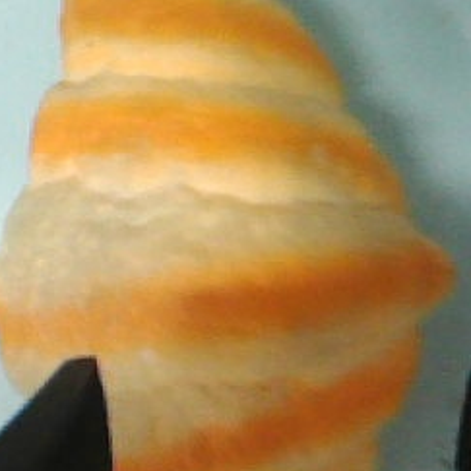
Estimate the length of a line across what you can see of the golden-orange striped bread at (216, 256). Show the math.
True size ≈ 8.0 cm
Edge pixels: (12, 378), (382, 159)
Apparent size = sqrt((382 - 12)^2 + (378 - 159)^2) = 430 px
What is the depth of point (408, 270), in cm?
17.3
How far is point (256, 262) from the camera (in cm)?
16.0
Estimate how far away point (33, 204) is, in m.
0.173
